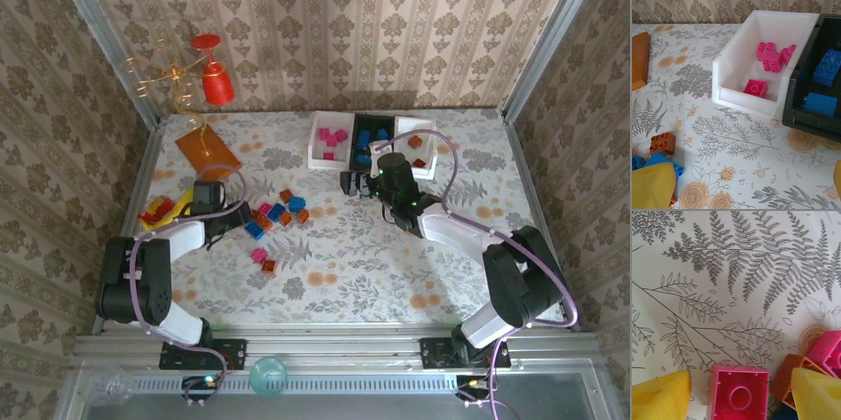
Is the white tray seen at (737, 68) to your left, gripper-wise?
Answer:
yes
Figure out the distance from the fingertips to the black tray seen at (824, 123).
Answer:
153mm
Tell me how much farther the gripper must advance to line up with the white tray seen at (737, 68).
Answer:
244mm
